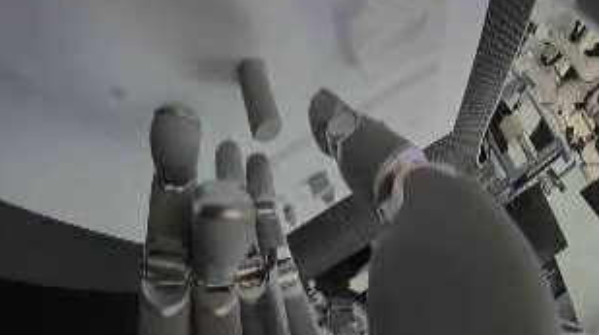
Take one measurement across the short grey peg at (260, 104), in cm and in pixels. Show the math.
True span: about 4.2 cm
Edges: (248, 58), (270, 141)
Apparent span = sqrt((270 - 248)^2 + (141 - 58)^2) = 86 px
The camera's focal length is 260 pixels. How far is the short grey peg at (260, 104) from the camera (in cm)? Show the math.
Depth = focal length * true span / apparent span = 260 * 4.2 / 86 = 12.7 cm
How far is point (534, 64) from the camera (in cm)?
174.2
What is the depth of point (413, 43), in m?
0.184
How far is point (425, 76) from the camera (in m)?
0.224
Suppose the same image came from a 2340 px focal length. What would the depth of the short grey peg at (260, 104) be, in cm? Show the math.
Depth = focal length * true span / apparent span = 2340 * 4.2 / 86 = 114.3 cm
